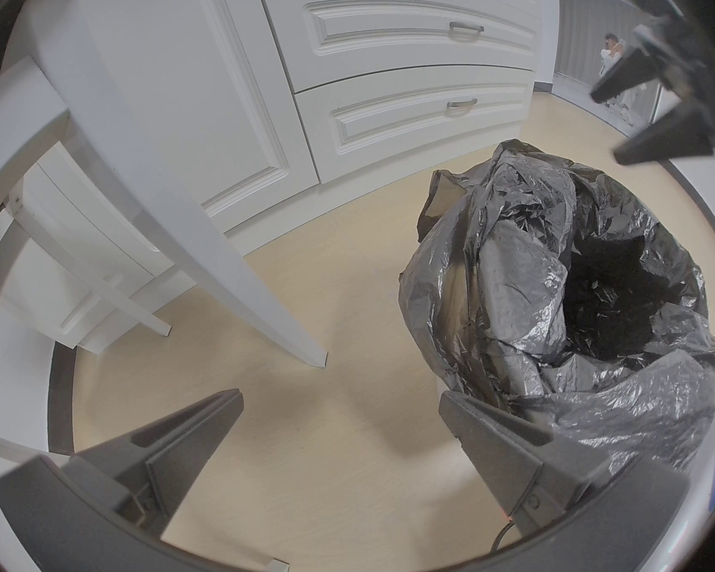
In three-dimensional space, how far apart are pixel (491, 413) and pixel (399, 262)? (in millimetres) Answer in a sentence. The straight-line distance between pixel (491, 413) and pixel (399, 262) is 344 mm.
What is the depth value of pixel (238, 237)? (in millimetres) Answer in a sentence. The camera sees pixel (238, 237) at a depth of 414 mm.
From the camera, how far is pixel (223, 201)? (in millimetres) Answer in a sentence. The camera is separated from pixel (223, 201) by 336 mm.
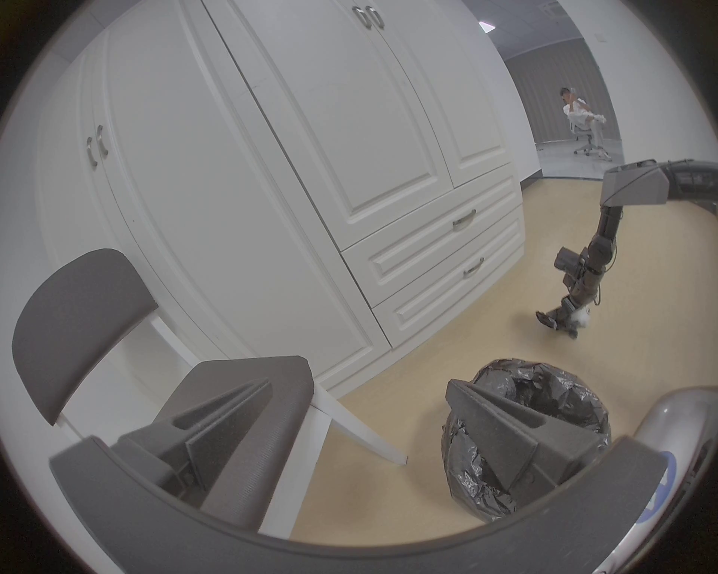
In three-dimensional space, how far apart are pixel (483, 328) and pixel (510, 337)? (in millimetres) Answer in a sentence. The straight-line distance between pixel (483, 328) and pixel (510, 337) is 102 mm.
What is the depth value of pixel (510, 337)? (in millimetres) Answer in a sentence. The camera sees pixel (510, 337) at a depth of 513 mm.
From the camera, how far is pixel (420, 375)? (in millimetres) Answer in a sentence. The camera is separated from pixel (420, 375) by 580 mm.
